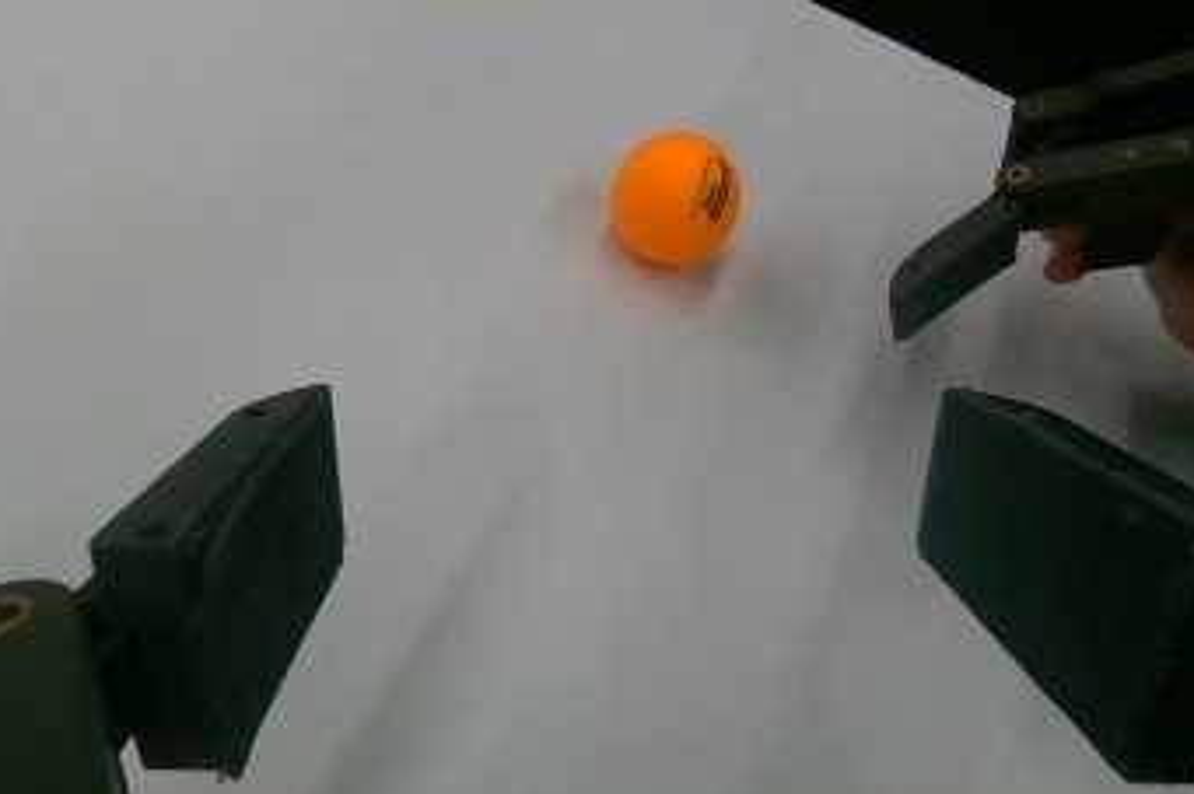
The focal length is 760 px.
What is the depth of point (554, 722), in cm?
16.6
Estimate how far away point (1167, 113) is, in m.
0.18
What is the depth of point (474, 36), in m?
0.29
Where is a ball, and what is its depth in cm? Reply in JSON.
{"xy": [674, 197], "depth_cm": 21.8}
